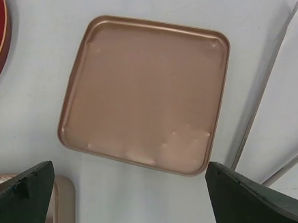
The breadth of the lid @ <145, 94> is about 0.19m.
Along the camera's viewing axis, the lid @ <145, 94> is 0.33m out.
